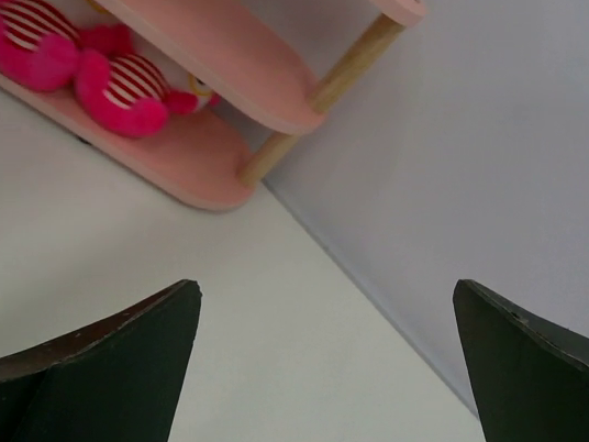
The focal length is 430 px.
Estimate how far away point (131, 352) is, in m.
0.099
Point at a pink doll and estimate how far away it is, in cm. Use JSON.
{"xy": [41, 21], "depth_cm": 45.5}
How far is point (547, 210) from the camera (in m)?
0.582
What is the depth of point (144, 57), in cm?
52.7
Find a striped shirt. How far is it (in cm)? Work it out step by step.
Location: (137, 79)
Edge pixels: (108, 85), (159, 72)
Apparent size = sqrt((159 - 108)**2 + (85 - 72)**2) = 53 px
Real size ~ 6.1 cm
Distance = focal length * real size / apparent size = 430 * 6.1 / 53 = 49.5 cm
